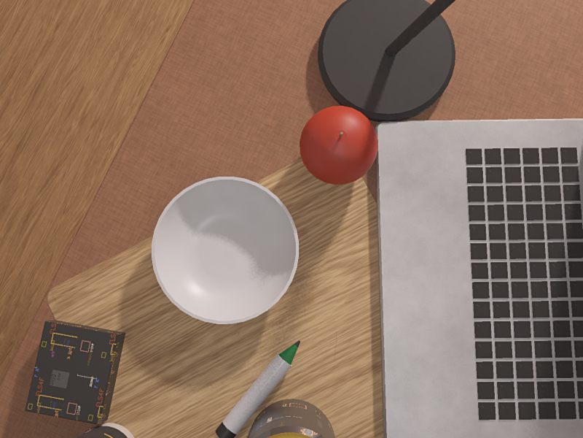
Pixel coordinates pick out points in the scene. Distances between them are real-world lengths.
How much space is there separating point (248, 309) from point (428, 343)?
177mm

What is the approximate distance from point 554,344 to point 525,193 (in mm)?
149

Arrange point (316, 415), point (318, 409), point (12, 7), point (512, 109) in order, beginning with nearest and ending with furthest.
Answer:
point (316, 415), point (318, 409), point (512, 109), point (12, 7)

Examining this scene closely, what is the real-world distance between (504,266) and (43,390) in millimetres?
456

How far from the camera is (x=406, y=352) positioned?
58.5 centimetres

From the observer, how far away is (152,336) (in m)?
0.60

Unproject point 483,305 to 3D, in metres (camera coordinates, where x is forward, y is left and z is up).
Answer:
(0.589, -0.186, -0.084)

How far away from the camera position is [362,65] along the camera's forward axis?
617mm

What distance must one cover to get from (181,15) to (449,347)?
1.08 m

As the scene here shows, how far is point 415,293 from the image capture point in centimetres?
59.2

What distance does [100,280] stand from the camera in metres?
0.61

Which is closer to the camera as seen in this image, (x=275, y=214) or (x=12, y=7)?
(x=275, y=214)

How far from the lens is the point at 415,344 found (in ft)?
1.92

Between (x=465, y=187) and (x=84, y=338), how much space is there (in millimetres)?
397

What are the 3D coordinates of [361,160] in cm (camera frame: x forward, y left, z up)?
(56.1, -6.4, 5.4)

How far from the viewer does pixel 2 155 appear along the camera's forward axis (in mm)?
1352

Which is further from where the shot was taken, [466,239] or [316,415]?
[466,239]

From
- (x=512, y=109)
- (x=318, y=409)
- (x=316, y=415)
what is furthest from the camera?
(x=512, y=109)

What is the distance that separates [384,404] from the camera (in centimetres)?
58.0

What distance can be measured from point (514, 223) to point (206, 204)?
306mm

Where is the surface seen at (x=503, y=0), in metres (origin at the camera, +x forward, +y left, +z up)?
(0.644, -0.225, 0.232)

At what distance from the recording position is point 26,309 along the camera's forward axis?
130.7 cm
